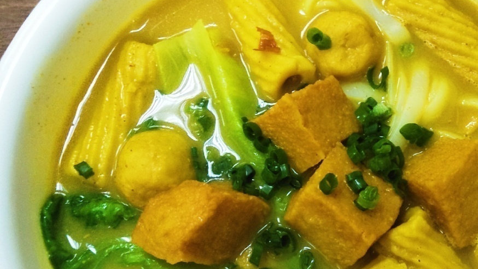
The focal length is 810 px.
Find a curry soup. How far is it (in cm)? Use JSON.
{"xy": [317, 196], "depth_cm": 24.7}
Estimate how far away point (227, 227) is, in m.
0.248
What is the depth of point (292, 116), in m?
0.250
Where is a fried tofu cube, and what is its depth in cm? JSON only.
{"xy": [199, 223], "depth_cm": 23.9}
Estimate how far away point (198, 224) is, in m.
0.239
